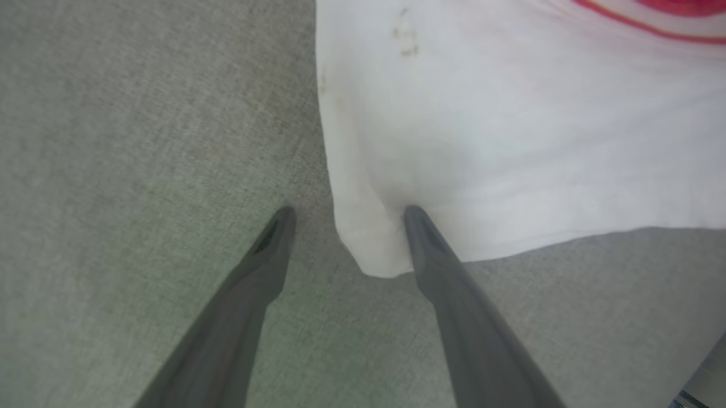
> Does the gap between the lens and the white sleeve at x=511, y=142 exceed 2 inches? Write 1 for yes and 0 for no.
1
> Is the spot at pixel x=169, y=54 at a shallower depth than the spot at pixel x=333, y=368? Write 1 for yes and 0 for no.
1
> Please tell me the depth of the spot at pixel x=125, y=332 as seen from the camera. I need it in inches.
The depth is 3.6 inches.
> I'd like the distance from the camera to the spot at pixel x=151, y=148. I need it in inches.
Maybe 3.1 inches.
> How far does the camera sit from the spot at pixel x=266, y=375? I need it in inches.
That's 3.8 inches.
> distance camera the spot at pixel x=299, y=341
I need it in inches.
The depth is 3.7 inches.
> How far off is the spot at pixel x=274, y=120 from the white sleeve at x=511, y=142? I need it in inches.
Roughly 2.8 inches.
